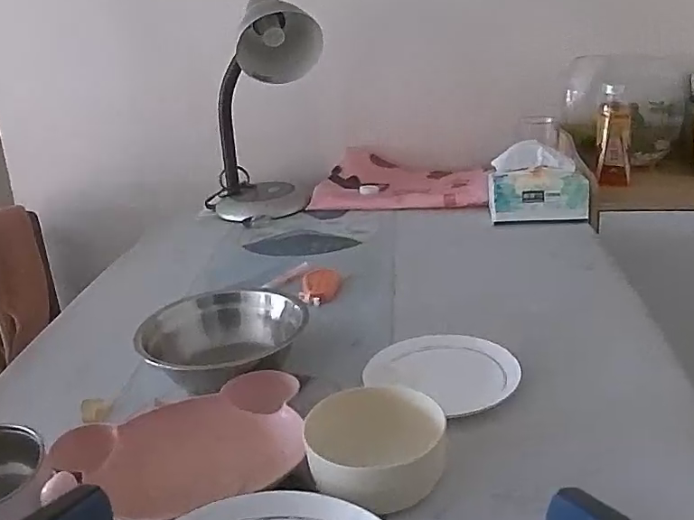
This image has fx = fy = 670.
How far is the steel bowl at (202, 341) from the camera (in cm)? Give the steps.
Actual size ≈ 18.2 cm
Edge pixels: (150, 364), (302, 305)
Size in the image = √((302 - 150)² + (364 - 305)²) = 163 px
Depth = focal length × actual size / size in the image = 670 × 18.2 / 163 = 74.8 cm
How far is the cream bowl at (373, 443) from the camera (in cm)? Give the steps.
Actual size ≈ 10.9 cm
Edge pixels: (306, 450), (445, 450)
Size in the image = 445 - 306 = 139 px
Depth = focal length × actual size / size in the image = 670 × 10.9 / 139 = 52.5 cm
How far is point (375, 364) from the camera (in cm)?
70.9
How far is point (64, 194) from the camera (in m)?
1.531
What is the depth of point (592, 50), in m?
1.248
